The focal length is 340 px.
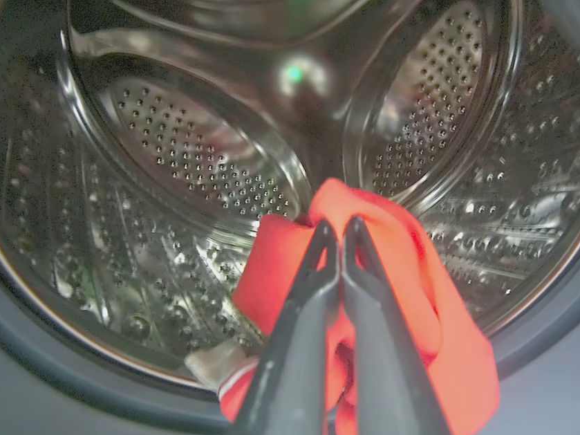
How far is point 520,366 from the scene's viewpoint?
0.207 meters

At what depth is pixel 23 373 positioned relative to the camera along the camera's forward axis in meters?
0.170

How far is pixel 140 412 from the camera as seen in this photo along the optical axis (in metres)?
0.223

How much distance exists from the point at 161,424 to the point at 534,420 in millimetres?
230

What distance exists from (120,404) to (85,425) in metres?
0.026

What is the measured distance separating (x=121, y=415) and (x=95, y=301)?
69mm

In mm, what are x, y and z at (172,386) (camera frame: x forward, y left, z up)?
(243, 77, -112)

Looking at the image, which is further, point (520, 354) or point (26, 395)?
point (520, 354)

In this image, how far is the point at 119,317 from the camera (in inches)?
9.61

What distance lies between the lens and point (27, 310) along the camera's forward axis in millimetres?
178

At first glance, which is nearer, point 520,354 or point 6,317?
point 6,317

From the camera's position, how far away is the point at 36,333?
0.597 ft

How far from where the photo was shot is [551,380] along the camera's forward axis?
188mm

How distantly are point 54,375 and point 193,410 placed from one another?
0.089 m

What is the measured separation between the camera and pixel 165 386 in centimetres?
24.1

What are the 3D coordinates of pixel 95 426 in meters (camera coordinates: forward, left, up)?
(0.196, 0.102, -0.110)

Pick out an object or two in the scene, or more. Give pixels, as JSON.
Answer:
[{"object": "perforated steel drum", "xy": [183, 146]}]
